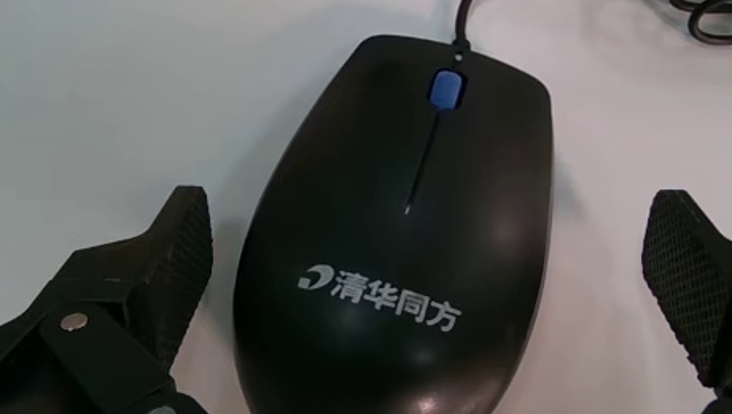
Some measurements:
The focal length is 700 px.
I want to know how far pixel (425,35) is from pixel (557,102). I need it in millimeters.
45 mm
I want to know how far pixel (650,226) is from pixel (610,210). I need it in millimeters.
38 mm
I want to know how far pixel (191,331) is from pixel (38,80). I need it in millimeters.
88 mm
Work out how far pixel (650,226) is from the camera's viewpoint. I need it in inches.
5.9 in
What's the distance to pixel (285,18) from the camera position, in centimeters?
21.2 cm
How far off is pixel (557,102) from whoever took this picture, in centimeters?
20.3 cm
